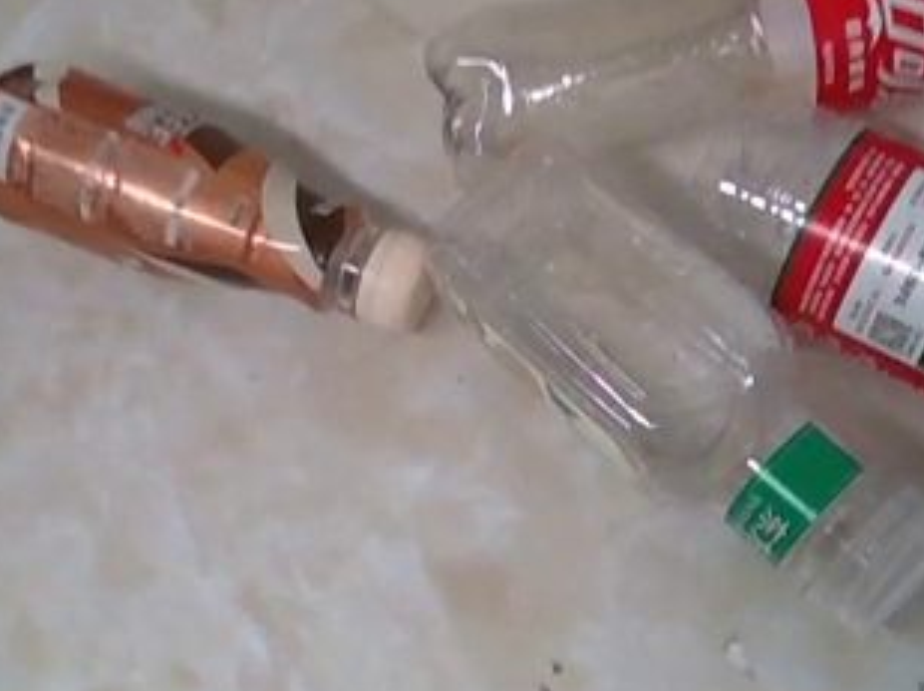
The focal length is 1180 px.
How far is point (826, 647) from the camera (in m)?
0.327
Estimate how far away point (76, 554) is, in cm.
38.3
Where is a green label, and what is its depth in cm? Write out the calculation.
Position in the image: (805, 477)
Opposite edges: (751, 536), (835, 442)
Size in the image = sqrt((835 - 751)**2 + (536 - 442)**2) = 126 px
Actual size ~ 3.3 cm
Depth = focal length * actual size / size in the image = 1180 * 3.3 / 126 = 30.9 cm
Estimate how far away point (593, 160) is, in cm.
38.7
